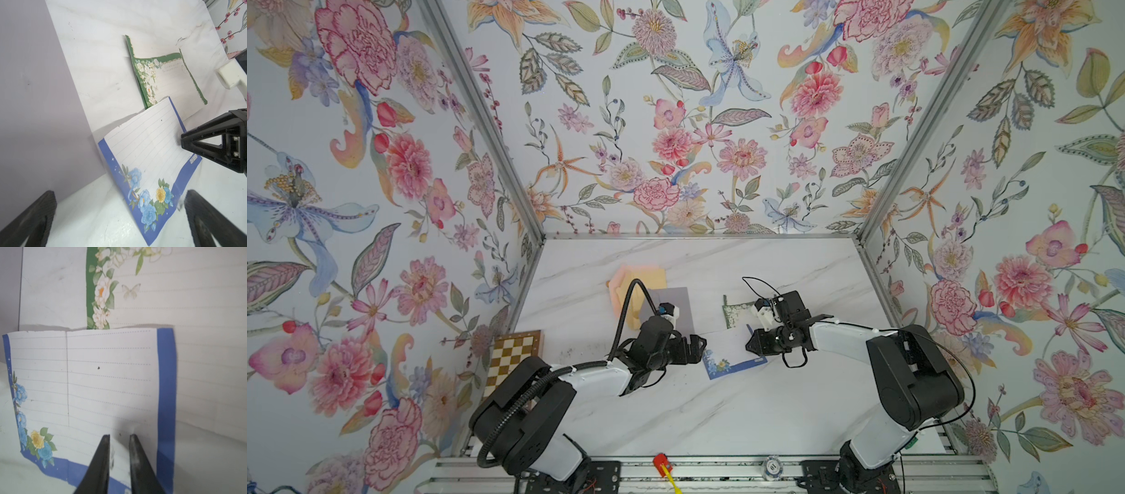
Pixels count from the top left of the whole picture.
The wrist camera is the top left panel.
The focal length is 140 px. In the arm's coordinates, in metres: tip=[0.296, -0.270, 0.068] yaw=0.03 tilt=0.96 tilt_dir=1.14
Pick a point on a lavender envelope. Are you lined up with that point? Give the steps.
Lavender envelope: pixel (0, 96)
Spot straight below the gripper: (91, 191)
Gap right in the picture ≈ -0.090 m
Gap up in the picture ≈ 0.076 m
Picture right, in the arm's axes = (cos(yaw), sin(yaw)) = (cos(0.03), sin(0.03)) = (1.000, 0.030)
Picture up, in the arm's axes = (-sin(yaw), cos(yaw)) = (-0.030, 1.000)
Move = gap right × picture right + gap up × picture up = -0.090 × (1.000, 0.030) + 0.076 × (-0.030, 1.000) = (-0.092, 0.073) m
Target = tip + move = (0.296, -0.270) + (-0.092, 0.073) = (0.204, -0.197) m
Distance to move = √((-0.092)² + 0.073²) = 0.117 m
Lined up (within 0.02 m)? 0.117 ≥ 0.02, so no
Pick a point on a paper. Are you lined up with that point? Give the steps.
Paper: pixel (146, 149)
Spot straight below the gripper: (91, 191)
Gap right in the picture ≈ 0.075 m
Gap up in the picture ≈ 0.045 m
Picture right, in the arm's axes = (cos(yaw), sin(yaw)) = (cos(0.03), sin(0.03)) = (1.000, 0.030)
Picture up, in the arm's axes = (-sin(yaw), cos(yaw)) = (-0.030, 1.000)
Move = gap right × picture right + gap up × picture up = 0.075 × (1.000, 0.030) + 0.045 × (-0.030, 1.000) = (0.074, 0.047) m
Target = tip + move = (0.296, -0.270) + (0.074, 0.047) = (0.370, -0.223) m
Distance to move = √(0.074² + 0.047²) = 0.088 m
Lined up (within 0.02 m)? 0.088 ≥ 0.02, so no
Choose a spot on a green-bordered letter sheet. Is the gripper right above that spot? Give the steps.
Green-bordered letter sheet: pixel (165, 81)
Spot straight below the gripper: (91, 191)
Gap right in the picture ≈ 0.130 m
Gap up in the picture ≈ 0.168 m
Picture right, in the arm's axes = (cos(yaw), sin(yaw)) = (cos(0.03), sin(0.03)) = (1.000, 0.030)
Picture up, in the arm's axes = (-sin(yaw), cos(yaw)) = (-0.030, 1.000)
Move = gap right × picture right + gap up × picture up = 0.130 × (1.000, 0.030) + 0.168 × (-0.030, 1.000) = (0.125, 0.172) m
Target = tip + move = (0.296, -0.270) + (0.125, 0.172) = (0.421, -0.098) m
Distance to move = √(0.125² + 0.172²) = 0.213 m
Lined up (within 0.02 m)? 0.213 ≥ 0.02, so no
